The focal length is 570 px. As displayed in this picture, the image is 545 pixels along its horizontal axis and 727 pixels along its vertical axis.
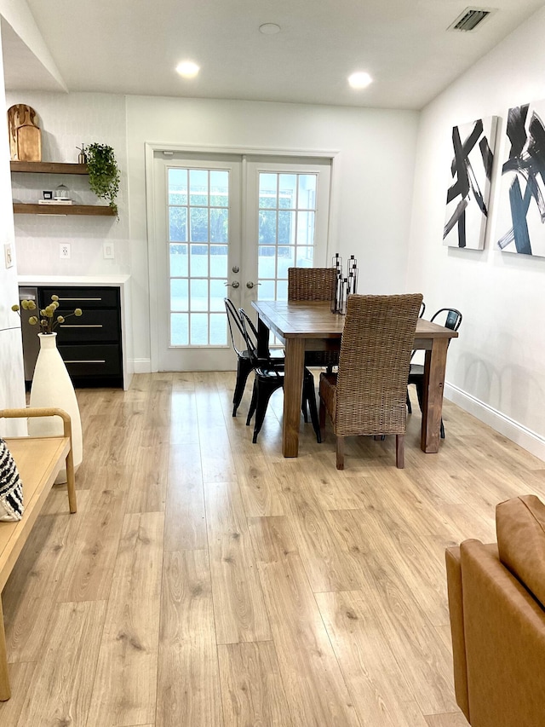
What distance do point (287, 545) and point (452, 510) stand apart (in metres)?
0.90

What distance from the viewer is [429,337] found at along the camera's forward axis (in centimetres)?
332

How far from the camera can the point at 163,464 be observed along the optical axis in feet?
10.8

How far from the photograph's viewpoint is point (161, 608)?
6.65ft

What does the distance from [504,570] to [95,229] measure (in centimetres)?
462

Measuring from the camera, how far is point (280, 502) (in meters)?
2.85

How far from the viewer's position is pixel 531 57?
3543 millimetres

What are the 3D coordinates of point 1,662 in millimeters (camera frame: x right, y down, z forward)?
(-746, 822, 1559)

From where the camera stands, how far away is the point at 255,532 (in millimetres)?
2562

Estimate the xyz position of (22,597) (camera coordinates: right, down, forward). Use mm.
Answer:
(-907, 847, 2057)

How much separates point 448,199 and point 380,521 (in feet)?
9.77

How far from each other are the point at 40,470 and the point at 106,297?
2.57m

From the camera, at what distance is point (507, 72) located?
3.81 meters

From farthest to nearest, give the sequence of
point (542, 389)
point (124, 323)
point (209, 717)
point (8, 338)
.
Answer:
point (124, 323) > point (542, 389) > point (8, 338) > point (209, 717)

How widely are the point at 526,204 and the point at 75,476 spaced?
3.14 m

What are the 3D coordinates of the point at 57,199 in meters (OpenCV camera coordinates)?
(-1.80, -1.37, 4.74)

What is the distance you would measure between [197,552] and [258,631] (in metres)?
0.55

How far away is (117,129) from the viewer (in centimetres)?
486

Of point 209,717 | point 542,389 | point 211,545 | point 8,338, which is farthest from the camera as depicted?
point 542,389

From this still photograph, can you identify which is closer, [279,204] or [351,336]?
[351,336]

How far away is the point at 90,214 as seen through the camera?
480cm

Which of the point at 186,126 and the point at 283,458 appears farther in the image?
the point at 186,126

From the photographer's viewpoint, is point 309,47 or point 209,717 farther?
point 309,47
